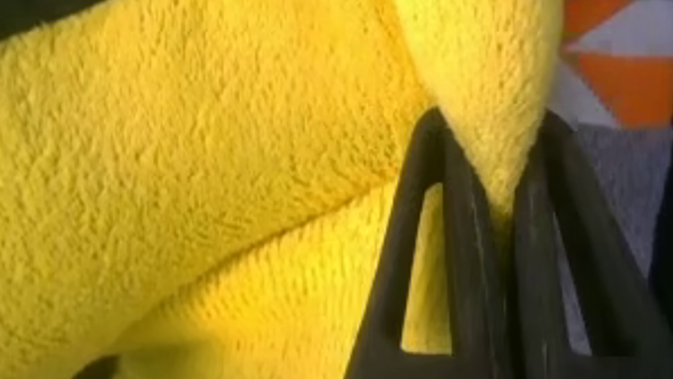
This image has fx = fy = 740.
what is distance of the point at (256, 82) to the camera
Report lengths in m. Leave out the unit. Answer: 0.14
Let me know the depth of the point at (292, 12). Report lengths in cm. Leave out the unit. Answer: 14
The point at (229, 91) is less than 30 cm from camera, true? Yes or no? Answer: yes
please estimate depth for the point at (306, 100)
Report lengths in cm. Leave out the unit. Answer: 14
